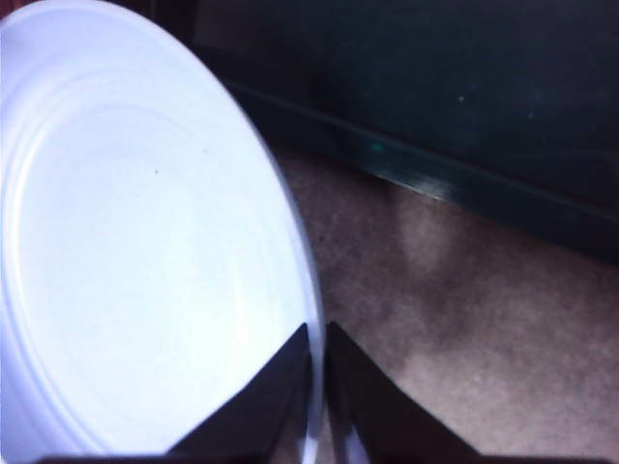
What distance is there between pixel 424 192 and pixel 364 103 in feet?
0.10

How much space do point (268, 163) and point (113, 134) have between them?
8.4 centimetres

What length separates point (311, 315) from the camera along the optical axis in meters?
0.10

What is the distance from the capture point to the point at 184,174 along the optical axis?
0.496 feet

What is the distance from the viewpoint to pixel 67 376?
197 millimetres

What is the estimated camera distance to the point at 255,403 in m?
0.08

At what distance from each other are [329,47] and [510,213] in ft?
0.23

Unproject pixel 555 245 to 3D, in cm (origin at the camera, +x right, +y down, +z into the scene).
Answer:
(5.7, 0.3, 10.5)

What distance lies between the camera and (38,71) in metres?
0.16

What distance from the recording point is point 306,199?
0.460 feet

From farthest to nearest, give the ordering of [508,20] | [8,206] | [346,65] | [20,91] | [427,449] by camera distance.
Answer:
[8,206]
[20,91]
[346,65]
[508,20]
[427,449]

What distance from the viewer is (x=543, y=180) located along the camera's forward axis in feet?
0.35

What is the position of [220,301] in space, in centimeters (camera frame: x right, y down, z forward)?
(-3.4, 2.5, 15.2)

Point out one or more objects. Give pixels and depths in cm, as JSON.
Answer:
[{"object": "grey table", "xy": [456, 319], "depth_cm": 12.2}, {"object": "plate", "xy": [134, 243], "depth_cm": 17.0}]

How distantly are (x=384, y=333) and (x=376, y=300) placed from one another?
0.01m

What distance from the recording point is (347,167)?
0.433 ft

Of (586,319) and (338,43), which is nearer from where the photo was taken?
(586,319)

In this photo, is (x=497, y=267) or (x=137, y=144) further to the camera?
(x=137, y=144)
